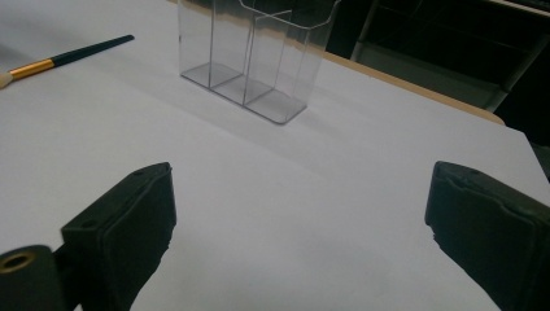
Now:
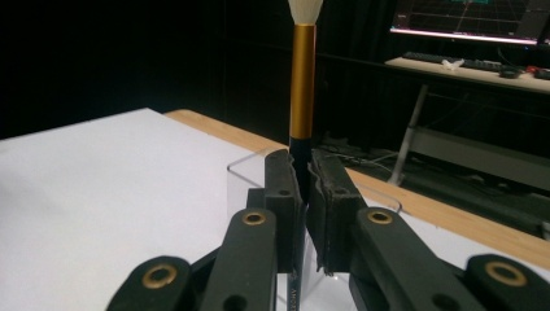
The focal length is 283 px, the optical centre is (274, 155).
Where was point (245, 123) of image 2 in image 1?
hidden
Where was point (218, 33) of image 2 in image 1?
out of view
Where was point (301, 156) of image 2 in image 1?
moved
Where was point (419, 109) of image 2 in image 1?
[370, 22]
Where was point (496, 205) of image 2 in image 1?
hidden
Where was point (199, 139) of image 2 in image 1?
out of view
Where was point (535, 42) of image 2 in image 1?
out of view
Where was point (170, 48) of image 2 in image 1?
out of view
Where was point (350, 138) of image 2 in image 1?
hidden
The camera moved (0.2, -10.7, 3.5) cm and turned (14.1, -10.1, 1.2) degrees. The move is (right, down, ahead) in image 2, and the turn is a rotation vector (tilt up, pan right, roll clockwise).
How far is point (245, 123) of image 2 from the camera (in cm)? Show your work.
In image 1: hidden, so can't triangulate
Estimated depth ~ 161.7 cm
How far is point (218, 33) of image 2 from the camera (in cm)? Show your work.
In image 1: out of view, so can't triangulate
Estimated depth ~ 139.4 cm
